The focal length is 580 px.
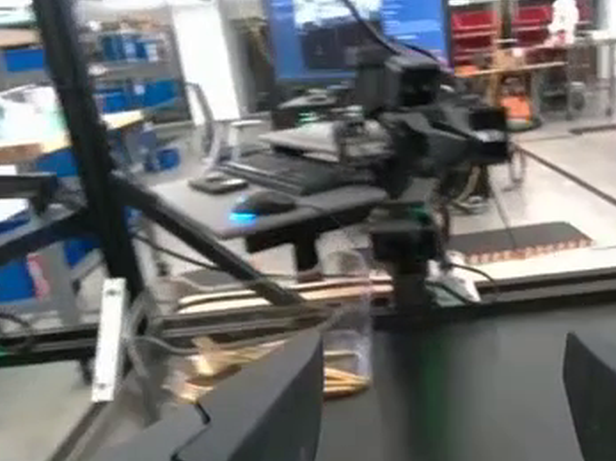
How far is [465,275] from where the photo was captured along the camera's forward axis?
2.651 ft

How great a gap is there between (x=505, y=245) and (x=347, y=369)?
2.802 metres

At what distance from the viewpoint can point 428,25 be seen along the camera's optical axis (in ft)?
3.735

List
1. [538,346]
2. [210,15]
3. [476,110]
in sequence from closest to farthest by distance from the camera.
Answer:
[476,110]
[538,346]
[210,15]

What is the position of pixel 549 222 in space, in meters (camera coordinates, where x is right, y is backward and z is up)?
(1.533, -3.492, 0.052)

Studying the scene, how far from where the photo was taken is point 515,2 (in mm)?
4723

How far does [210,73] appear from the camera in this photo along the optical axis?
4735mm

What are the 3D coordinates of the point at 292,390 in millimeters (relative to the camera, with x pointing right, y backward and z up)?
(-2, -82, -23)

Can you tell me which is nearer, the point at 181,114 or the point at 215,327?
the point at 215,327

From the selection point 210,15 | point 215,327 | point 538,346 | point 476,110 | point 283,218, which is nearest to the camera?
point 476,110

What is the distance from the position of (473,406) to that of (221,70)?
14.768 ft

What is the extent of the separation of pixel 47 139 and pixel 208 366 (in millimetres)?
2215

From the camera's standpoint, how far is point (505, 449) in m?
0.486

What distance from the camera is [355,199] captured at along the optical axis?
113.9 centimetres

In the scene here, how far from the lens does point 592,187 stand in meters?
4.163

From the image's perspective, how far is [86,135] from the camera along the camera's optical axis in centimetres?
70.4

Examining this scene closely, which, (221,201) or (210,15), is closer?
(221,201)

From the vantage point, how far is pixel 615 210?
354.1cm

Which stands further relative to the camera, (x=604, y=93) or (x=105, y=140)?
(x=604, y=93)

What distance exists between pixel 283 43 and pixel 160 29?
3.378 m

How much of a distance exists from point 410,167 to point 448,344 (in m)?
0.246

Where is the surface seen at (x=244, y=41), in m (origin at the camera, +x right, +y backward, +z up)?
(-0.477, -4.732, 1.481)

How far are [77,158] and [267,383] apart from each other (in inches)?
27.17
